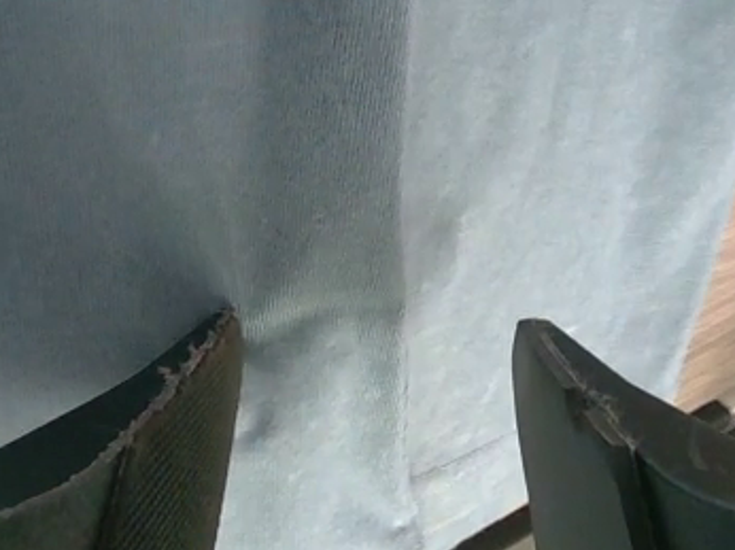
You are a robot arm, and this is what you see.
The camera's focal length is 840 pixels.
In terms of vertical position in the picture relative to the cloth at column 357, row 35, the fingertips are further down.
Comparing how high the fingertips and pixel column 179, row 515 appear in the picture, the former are higher.
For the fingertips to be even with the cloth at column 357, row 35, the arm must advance 28 millimetres.
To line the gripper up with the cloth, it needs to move 3 millimetres to the left.
